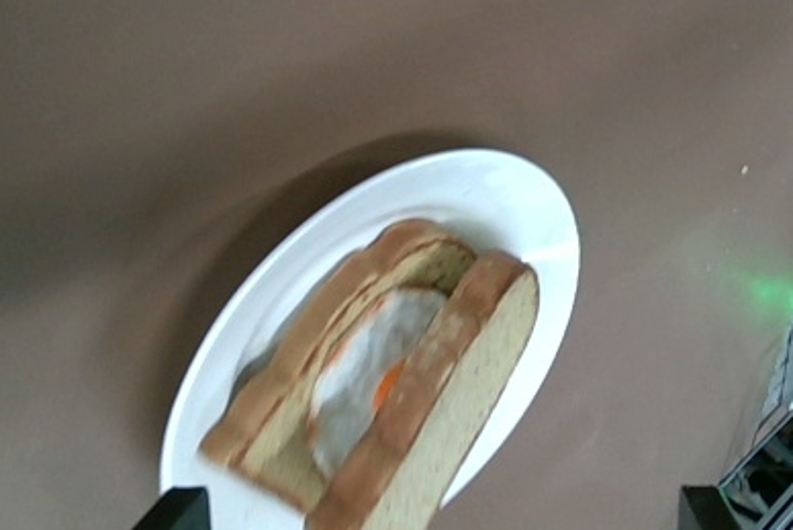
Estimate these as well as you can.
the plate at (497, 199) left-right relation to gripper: right
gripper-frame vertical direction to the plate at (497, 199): up
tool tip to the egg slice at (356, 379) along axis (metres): 0.171
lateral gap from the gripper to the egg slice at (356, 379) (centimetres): 5.0 to the left
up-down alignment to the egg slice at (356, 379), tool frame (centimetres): 2.8 down
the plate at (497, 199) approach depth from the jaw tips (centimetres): 21.0
